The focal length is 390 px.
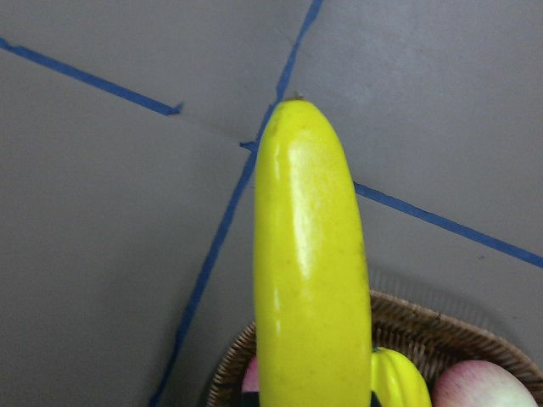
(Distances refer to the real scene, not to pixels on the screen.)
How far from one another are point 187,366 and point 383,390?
18.3 centimetres

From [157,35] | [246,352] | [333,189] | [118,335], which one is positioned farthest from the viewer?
[157,35]

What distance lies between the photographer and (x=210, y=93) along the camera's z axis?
395mm

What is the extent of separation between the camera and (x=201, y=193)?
0.387m

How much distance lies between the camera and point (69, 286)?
37.9 cm

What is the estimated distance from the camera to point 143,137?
391mm

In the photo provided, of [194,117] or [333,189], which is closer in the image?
[333,189]

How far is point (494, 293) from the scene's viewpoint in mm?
378

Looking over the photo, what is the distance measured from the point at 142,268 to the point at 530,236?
380 mm

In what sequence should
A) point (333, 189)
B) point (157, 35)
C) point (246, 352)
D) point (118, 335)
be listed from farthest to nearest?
point (157, 35)
point (118, 335)
point (246, 352)
point (333, 189)

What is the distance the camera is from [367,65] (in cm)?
39.7

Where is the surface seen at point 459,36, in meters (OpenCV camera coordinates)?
(0.191, -0.170, 0.400)

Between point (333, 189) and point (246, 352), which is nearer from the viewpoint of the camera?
point (333, 189)

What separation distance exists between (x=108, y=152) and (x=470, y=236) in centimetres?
36.6

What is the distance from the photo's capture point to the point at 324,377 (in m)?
0.119

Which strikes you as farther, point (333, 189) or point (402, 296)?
point (402, 296)

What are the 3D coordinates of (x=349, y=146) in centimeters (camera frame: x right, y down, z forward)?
(7.7, -5.6, 39.0)

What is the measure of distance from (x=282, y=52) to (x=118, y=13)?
174 mm

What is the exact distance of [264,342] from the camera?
0.423 ft

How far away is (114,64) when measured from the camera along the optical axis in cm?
39.8

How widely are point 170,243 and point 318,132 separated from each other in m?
0.273

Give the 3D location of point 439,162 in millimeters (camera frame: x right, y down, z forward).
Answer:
(166, -39, 389)

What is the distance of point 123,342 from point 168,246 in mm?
100
